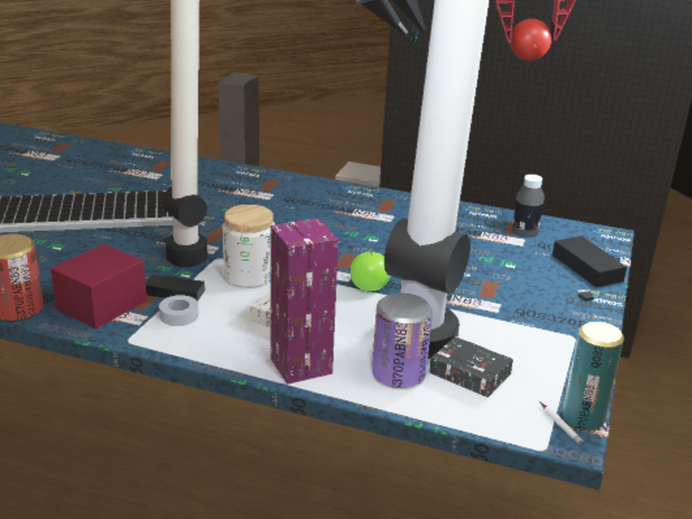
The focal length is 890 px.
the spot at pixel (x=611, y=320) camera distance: 1.4 m
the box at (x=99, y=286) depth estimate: 1.3 m
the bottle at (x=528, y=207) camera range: 1.6 m
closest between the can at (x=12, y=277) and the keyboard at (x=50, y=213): the can
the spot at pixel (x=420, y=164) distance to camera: 1.2 m
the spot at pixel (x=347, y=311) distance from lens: 1.4 m
